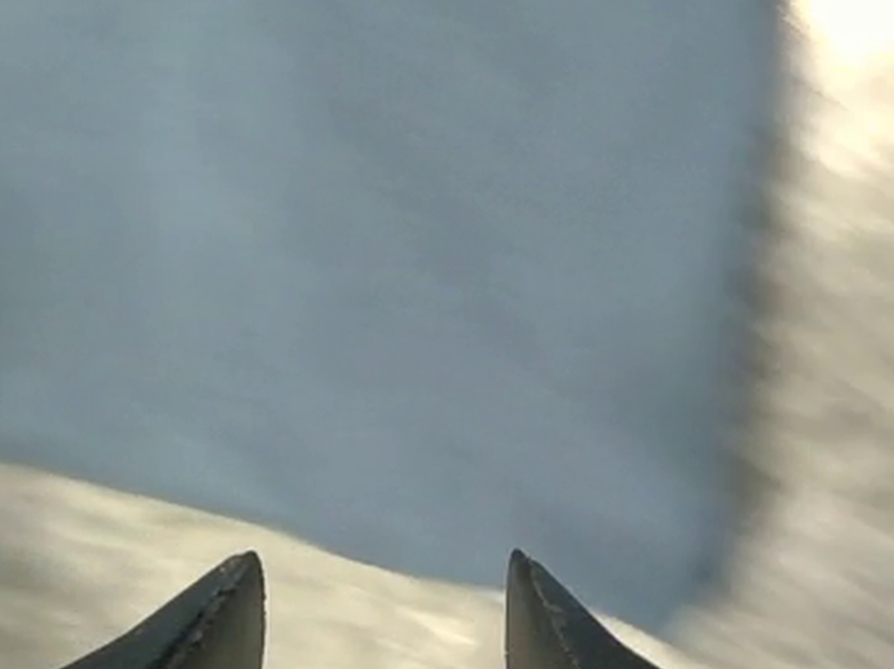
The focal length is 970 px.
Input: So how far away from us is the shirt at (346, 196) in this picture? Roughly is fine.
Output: 0.23 m.
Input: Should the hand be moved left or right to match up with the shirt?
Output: Left.
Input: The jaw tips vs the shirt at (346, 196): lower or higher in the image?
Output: Lower.
